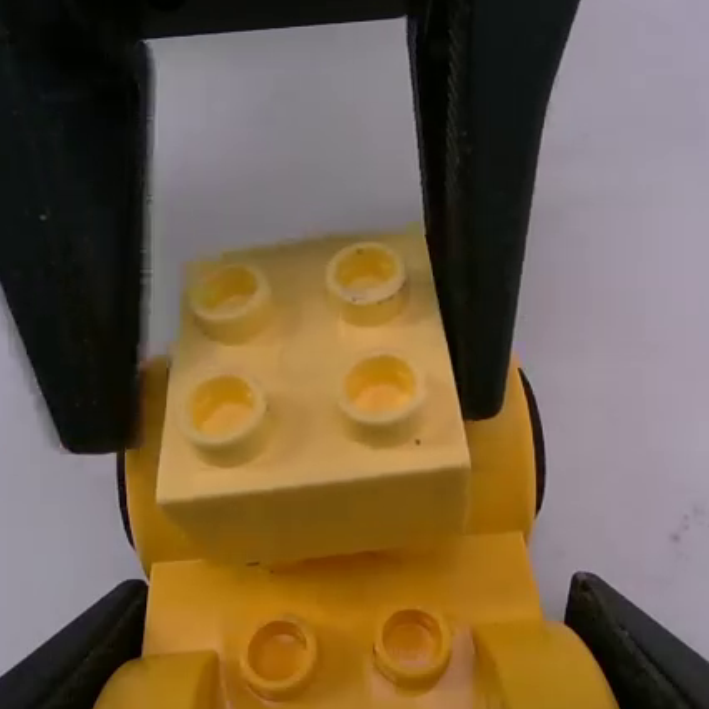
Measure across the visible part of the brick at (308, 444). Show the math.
True size: about 3.9 cm
Edges: (285, 245), (322, 556)
Size in pixels = sqrt((322 - 285)^2 + (556 - 245)^2) = 313 px
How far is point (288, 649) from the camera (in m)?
0.080
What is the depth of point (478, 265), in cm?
7.1
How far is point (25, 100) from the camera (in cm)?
6.2
